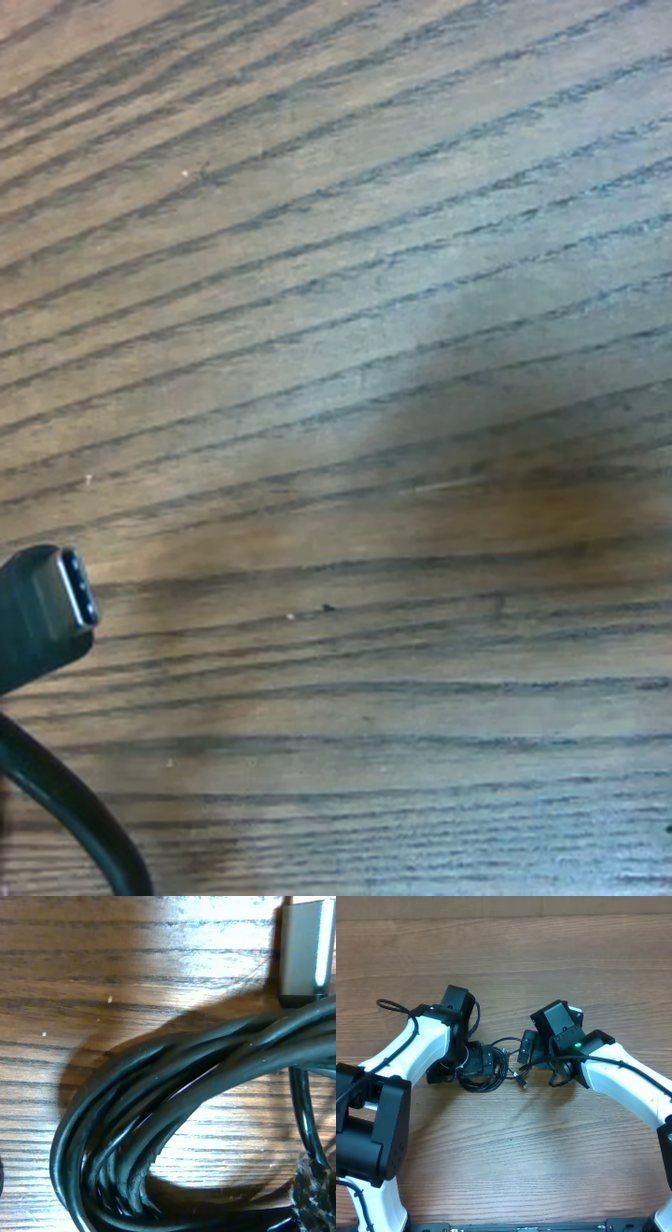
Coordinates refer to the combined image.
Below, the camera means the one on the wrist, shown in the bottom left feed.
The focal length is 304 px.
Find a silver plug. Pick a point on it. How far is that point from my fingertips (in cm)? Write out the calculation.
Where the fingertips would meet: at (148, 1172), depth ≈ 9.5 cm
Silver plug: at (307, 948), depth ≈ 7.0 cm
Ahead = object depth − fingertip depth = 7.0 − 9.5 = -2.5 cm
Right of the fingertips ≈ 3.7 cm
Down from the fingertips ≈ -6.1 cm
Straight-line distance = √(ahead² + right² + down²) = √((-2.5)² + 3.7² + (-6.1)²) = 7.6 cm
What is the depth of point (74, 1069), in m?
0.084
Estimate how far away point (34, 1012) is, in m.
0.076
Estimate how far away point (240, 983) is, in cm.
7.9
